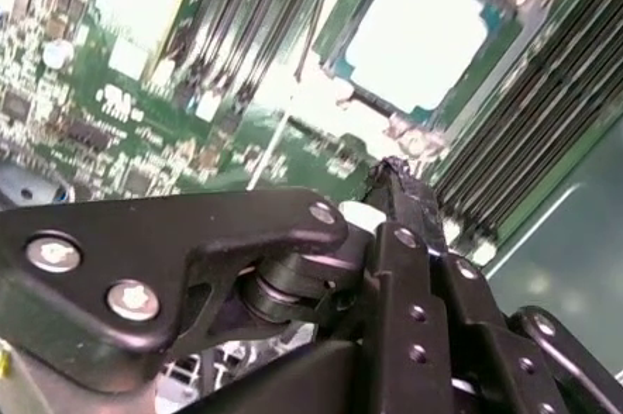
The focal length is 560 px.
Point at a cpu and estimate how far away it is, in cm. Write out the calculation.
Pixel: (417, 34)
Endpoints: (369, 9), (463, 71)
Size in pixels = √((463 - 369)² + (71 - 9)²) = 113 px
True size ≈ 4.3 cm
Distance from the camera = focal length · true size / size in pixels = 560 · 4.3 / 113 = 21.3 cm
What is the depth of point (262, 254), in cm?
10.4
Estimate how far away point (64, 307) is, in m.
0.067
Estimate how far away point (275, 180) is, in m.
0.258
